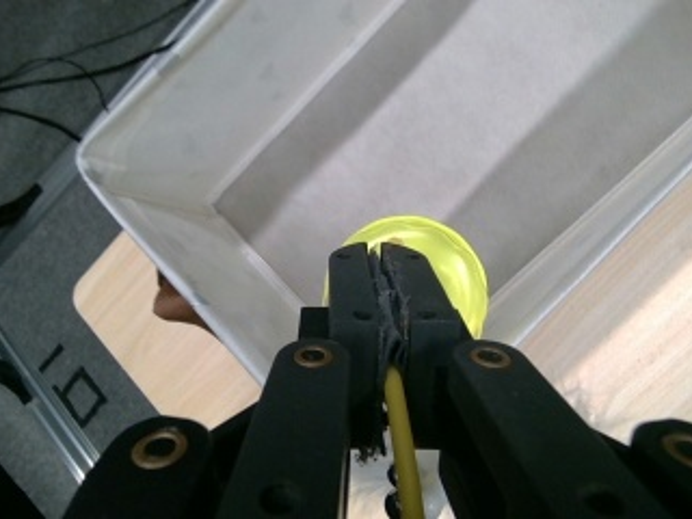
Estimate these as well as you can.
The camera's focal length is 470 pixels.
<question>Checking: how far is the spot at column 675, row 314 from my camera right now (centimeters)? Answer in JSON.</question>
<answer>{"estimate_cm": 40.5}</answer>
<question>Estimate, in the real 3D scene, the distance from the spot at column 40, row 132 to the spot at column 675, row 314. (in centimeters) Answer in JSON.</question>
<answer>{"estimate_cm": 151.1}</answer>
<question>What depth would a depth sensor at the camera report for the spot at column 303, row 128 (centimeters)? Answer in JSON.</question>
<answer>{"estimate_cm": 47.0}</answer>
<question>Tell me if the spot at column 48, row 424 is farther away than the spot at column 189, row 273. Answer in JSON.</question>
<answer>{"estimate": true}</answer>
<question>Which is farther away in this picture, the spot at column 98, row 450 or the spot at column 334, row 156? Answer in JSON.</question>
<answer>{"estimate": "spot at column 98, row 450"}</answer>
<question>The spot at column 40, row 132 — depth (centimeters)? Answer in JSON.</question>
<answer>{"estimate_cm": 129.8}</answer>
